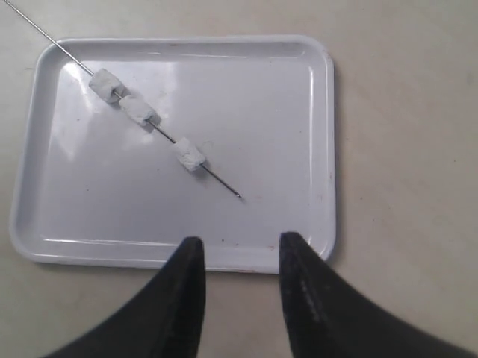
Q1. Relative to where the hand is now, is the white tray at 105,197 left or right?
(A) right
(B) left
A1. (B)

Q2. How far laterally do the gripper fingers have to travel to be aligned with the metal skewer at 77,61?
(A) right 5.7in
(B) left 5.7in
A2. (B)

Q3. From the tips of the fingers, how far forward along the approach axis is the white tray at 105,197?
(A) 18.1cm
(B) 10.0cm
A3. (A)

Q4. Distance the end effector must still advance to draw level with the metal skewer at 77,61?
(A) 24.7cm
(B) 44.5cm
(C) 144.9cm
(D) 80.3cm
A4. (A)

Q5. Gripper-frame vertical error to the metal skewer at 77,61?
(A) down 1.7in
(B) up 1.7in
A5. (B)

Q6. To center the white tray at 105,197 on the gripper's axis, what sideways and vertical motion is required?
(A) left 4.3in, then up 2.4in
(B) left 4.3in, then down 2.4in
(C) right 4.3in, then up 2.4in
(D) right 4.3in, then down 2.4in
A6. (B)

